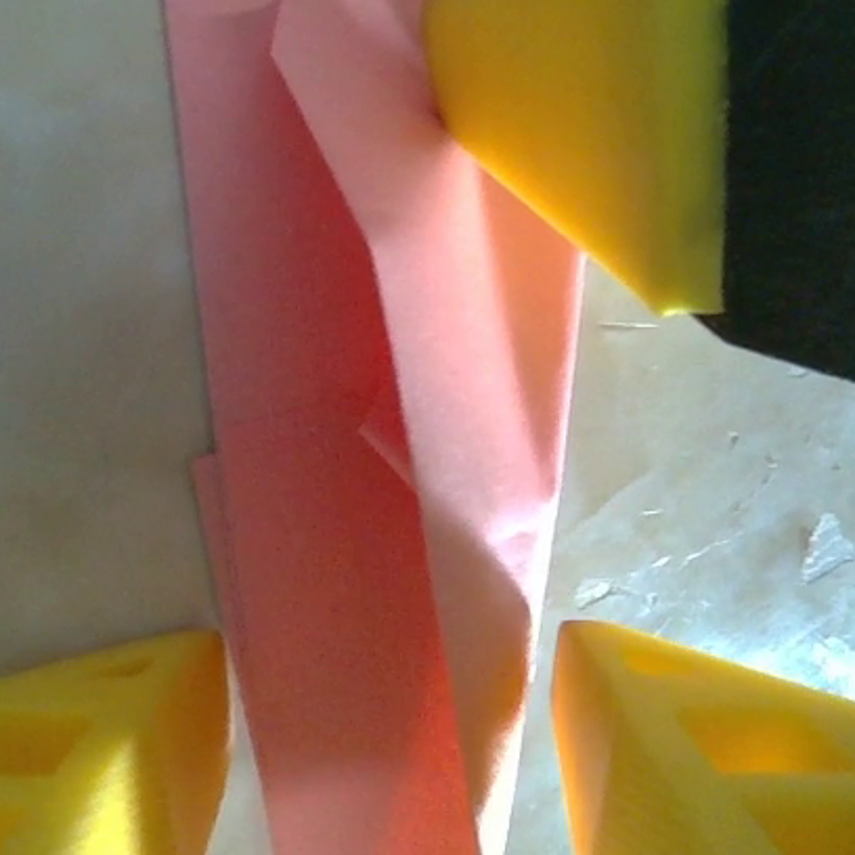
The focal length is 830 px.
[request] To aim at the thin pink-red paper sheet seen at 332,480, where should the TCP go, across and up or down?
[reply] 6 mm left / 18 mm up
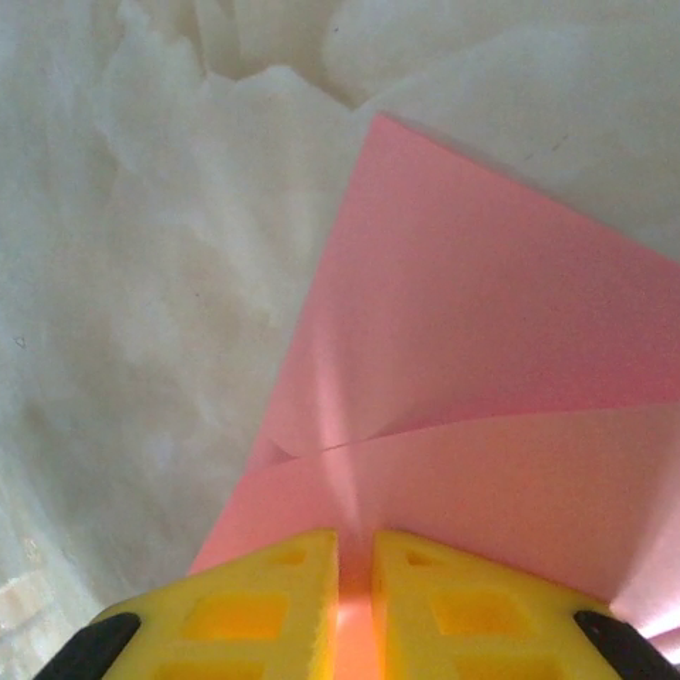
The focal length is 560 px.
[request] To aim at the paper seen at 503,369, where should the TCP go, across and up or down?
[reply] 18 mm right / 37 mm up
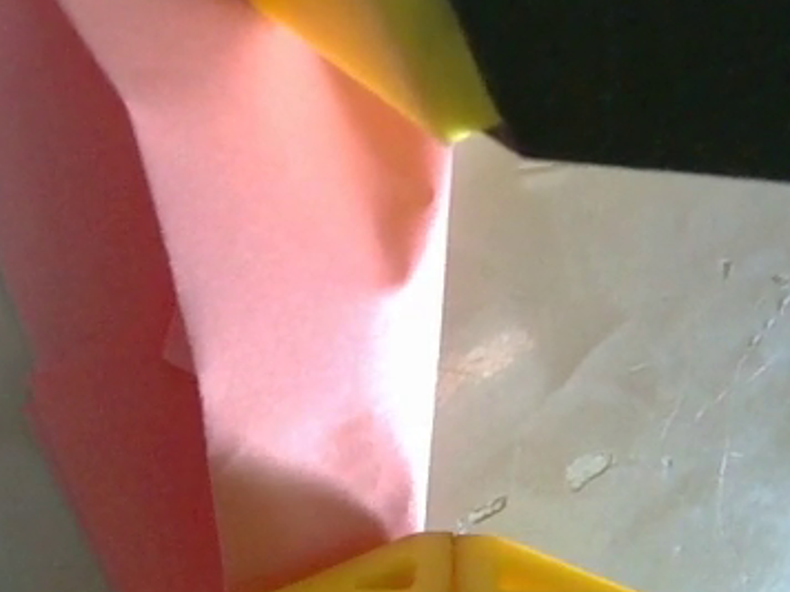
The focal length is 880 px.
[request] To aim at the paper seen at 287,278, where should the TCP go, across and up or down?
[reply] 16 mm left / 33 mm up
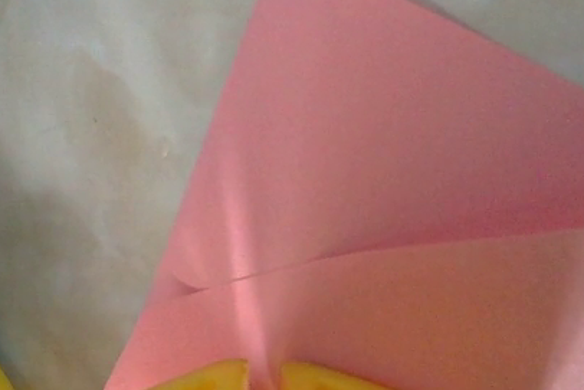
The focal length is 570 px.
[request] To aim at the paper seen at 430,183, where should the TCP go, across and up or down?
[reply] 19 mm right / 40 mm up
